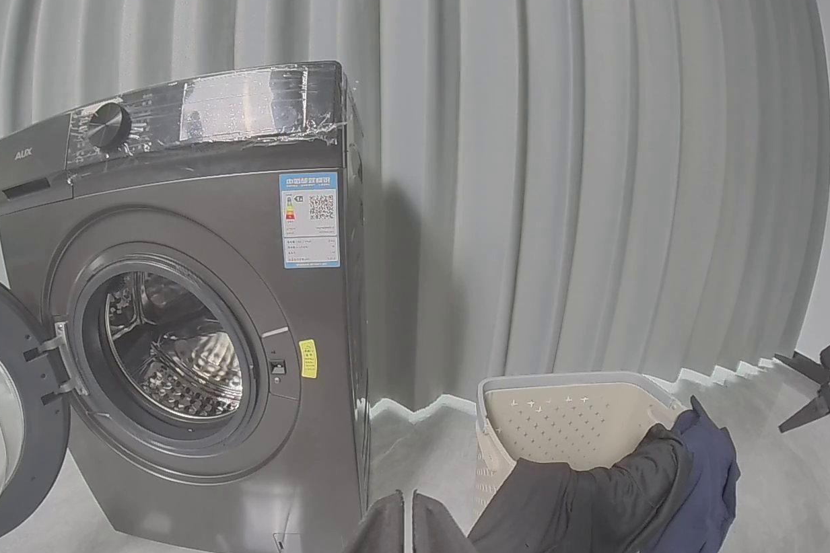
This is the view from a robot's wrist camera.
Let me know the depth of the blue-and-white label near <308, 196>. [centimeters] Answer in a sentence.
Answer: The blue-and-white label near <308, 196> appears at a camera distance of 38.2 cm.
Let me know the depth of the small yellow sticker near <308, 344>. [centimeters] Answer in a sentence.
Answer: The small yellow sticker near <308, 344> appears at a camera distance of 44.4 cm.
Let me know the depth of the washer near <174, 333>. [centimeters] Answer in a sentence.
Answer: The washer near <174, 333> appears at a camera distance of 75.6 cm.
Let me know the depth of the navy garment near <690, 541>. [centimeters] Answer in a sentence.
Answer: The navy garment near <690, 541> appears at a camera distance of 41.4 cm.
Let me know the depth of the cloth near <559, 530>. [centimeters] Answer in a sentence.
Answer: The cloth near <559, 530> appears at a camera distance of 40.9 cm.
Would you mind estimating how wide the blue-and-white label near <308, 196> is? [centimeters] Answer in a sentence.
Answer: The width across the blue-and-white label near <308, 196> works out to 6.7 cm.
